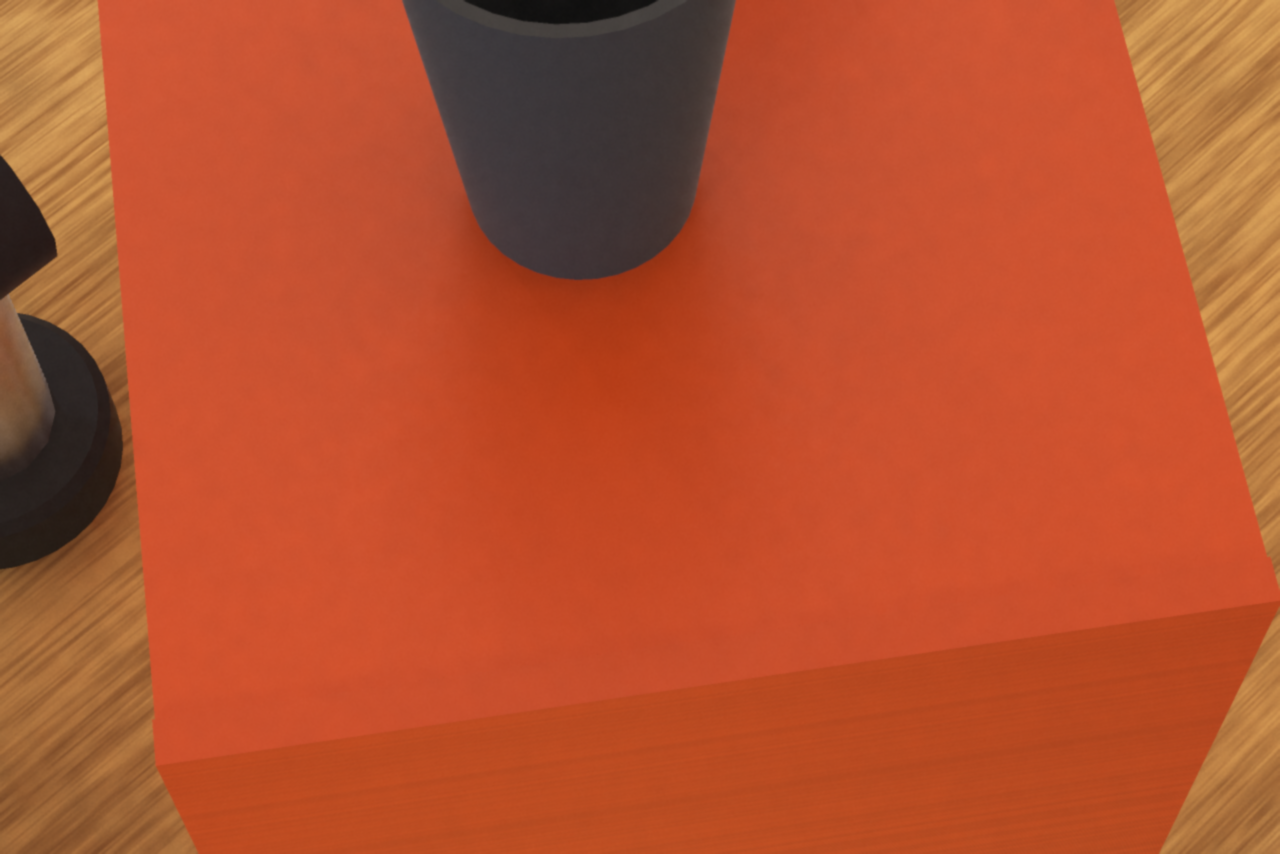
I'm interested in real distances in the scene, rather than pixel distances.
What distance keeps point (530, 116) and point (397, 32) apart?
11.0cm

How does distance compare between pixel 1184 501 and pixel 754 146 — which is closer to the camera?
pixel 1184 501

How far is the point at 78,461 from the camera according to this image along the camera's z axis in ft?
3.489

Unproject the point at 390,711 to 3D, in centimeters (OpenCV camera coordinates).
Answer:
(-5.0, 5.7, 56.9)

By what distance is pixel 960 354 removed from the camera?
0.604 m

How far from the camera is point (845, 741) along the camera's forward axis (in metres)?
0.614

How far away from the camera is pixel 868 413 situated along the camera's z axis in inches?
23.56

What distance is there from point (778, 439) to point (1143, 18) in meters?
0.644

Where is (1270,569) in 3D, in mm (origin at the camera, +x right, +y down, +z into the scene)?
(130, 29, 581)

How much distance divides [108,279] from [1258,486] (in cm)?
46.3

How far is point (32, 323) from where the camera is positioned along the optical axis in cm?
109.0

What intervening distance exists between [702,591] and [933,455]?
5.8 centimetres

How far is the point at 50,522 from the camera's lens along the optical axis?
3.482 feet

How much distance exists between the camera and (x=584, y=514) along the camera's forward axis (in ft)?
1.931

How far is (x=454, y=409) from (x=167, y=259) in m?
0.074

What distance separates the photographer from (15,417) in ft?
3.390

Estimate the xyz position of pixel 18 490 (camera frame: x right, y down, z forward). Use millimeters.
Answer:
(-233, 24, 1058)

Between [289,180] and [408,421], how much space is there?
6.6 cm

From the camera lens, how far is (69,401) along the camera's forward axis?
3.526 feet
